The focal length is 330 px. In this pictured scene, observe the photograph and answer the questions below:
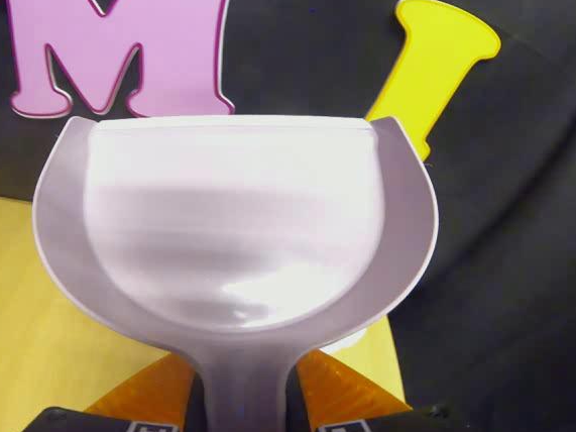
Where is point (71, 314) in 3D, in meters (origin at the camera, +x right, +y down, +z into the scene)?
(-0.218, 0.120, 0.263)

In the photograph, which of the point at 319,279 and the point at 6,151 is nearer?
the point at 319,279

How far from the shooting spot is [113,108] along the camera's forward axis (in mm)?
218

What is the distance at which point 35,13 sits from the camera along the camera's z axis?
134mm

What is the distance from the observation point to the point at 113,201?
6.10 inches

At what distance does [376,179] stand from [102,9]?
22.1 cm

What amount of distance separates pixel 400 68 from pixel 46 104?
0.292 metres

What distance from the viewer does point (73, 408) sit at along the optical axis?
193mm

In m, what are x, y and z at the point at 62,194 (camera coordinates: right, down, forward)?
(-0.114, -0.011, 0.134)

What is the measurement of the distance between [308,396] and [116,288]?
0.347 ft

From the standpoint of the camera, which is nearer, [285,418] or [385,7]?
[285,418]

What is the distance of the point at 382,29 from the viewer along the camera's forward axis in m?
0.182

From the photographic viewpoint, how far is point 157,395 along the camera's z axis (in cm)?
8.8

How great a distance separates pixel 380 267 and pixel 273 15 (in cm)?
18.5

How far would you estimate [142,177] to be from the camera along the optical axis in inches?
6.30

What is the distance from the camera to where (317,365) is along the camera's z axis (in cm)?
11.6

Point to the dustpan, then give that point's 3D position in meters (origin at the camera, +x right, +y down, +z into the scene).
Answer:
(235,225), at (-0.026, 0.006, 0.161)

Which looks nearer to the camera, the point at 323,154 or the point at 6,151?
the point at 323,154
